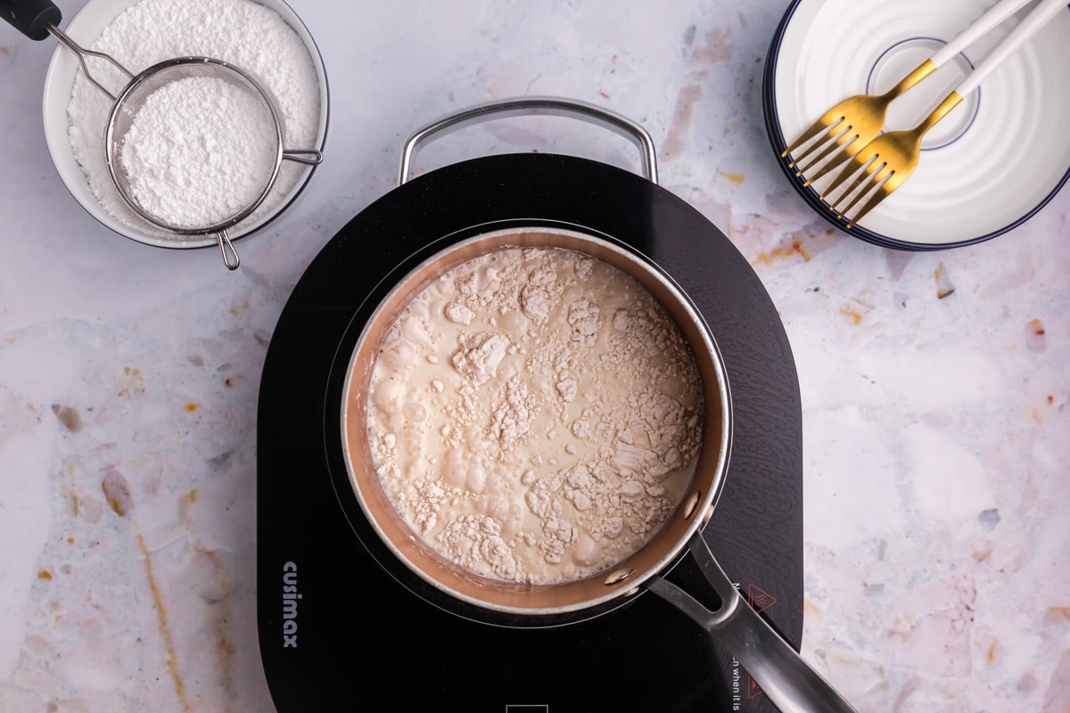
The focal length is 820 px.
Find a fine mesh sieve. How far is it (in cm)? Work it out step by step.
Position in the image: (180, 74)
Edges: (124, 89), (267, 192)
Span in pixels = √((267 - 124)² + (192 - 89)²) = 176 px
Real span ≈ 8.3 cm
Depth = focal length · real span / span in pixels = 820 · 8.3 / 176 = 38.7 cm
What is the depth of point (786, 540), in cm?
37.8
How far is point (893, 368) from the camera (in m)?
0.423
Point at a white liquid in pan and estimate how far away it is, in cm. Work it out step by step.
Position in the image: (535, 414)
Edges: (483, 258), (587, 575)
Span in pixels = √((587 - 483)² + (575 - 258)²) = 334 px
Real span ≈ 14.6 cm
Depth = focal length · real span / span in pixels = 820 · 14.6 / 334 = 35.8 cm
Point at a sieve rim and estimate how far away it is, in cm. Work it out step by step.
Position in the image: (112, 145)
Edges: (181, 233), (200, 58)
Span in pixels = √((200 - 181)² + (233 - 58)²) = 176 px
Real span ≈ 8.2 cm
Depth = focal length · real span / span in pixels = 820 · 8.2 / 176 = 38.2 cm
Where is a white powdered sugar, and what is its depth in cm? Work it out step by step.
Position in the image: (199, 151)
Edges: (137, 201), (261, 102)
Span in pixels = √((261 - 137)² + (201 - 102)²) = 159 px
Real span ≈ 7.5 cm
Depth = focal length · real span / span in pixels = 820 · 7.5 / 159 = 38.7 cm
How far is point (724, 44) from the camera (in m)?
0.428
